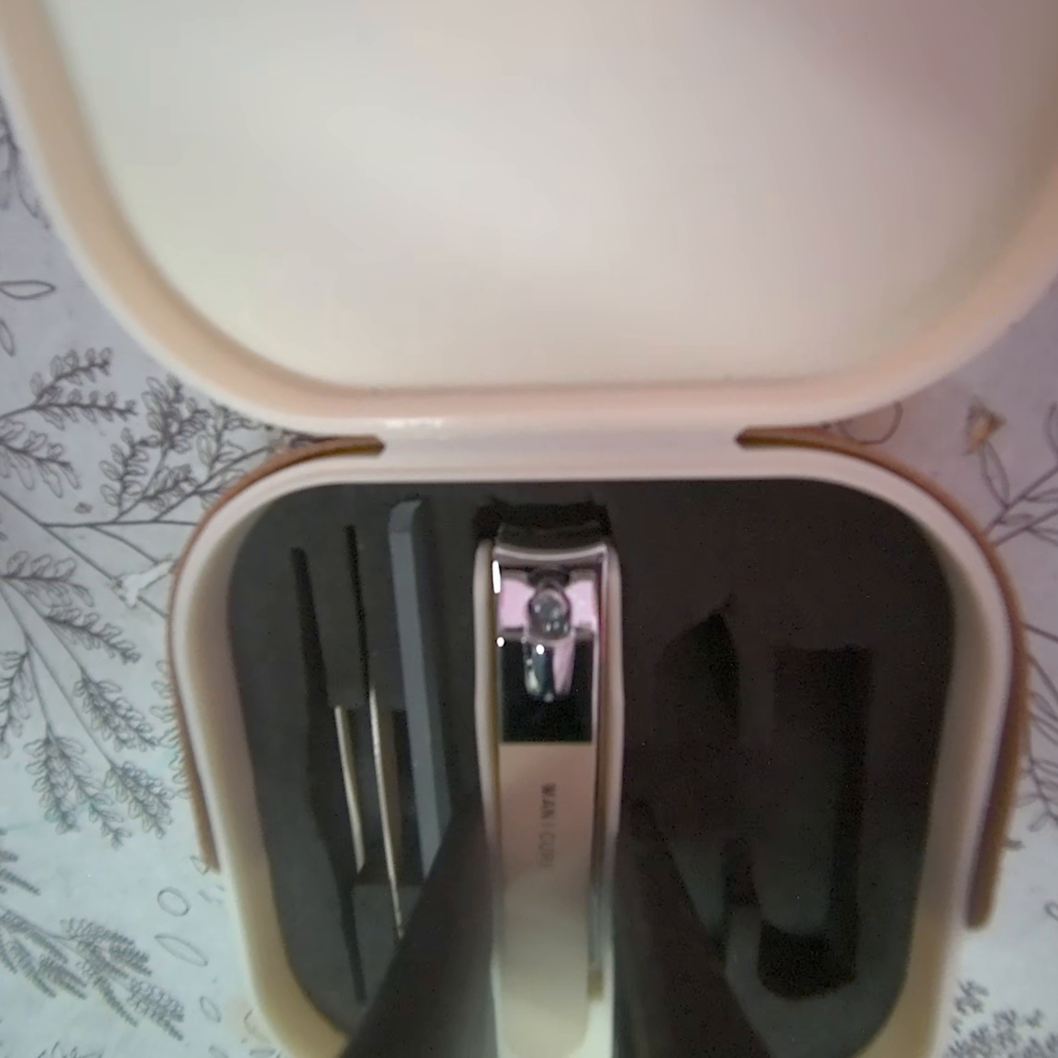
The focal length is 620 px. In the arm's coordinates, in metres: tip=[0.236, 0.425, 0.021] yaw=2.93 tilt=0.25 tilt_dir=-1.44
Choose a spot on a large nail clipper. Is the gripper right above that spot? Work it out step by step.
Large nail clipper: pixel (552, 720)
Where the gripper would land: (554, 852)
Gap right in the image ≈ 0.000 m
Gap up in the image ≈ 0.024 m
Image right, in the arm's axes = (cos(yaw), sin(yaw)) = (cos(2.93), sin(2.93)) = (-0.978, 0.210)
Image up, in the arm's axes = (-sin(yaw), cos(yaw)) = (-0.210, -0.978)
Move = gap right × image right + gap up × image up = 0.000 × (-0.978, 0.210) + 0.024 × (-0.210, -0.978) = (-0.005, -0.023) m
New position = tip + move = (0.236, 0.425) + (-0.005, -0.023) = (0.231, 0.402) m
Distance to move = √((-0.005)² + (-0.023)²) = 0.024 m
Lined up (within 0.02 m)? 0.024 ≥ 0.02, so no
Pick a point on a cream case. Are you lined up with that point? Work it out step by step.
Cream case: pixel (971, 683)
Where the gripper would land: (554, 852)
Gap right in the image ≈ 0.061 m
Gap up in the image ≈ 0.026 m
Image right, in the arm's axes = (cos(yaw), sin(yaw)) = (cos(2.93), sin(2.93)) = (-0.978, 0.210)
Image up, in the arm's axes = (-sin(yaw), cos(yaw)) = (-0.210, -0.978)
Move = gap right × image right + gap up × image up = 0.061 × (-0.978, 0.210) + 0.026 × (-0.210, -0.978) = (-0.065, -0.013) m
New position = tip + move = (0.236, 0.425) + (-0.065, -0.013) = (0.171, 0.412) m
Distance to move = √((-0.065)² + (-0.013)²) = 0.066 m
Lined up (within 0.02 m)? 0.066 ≥ 0.02, so no
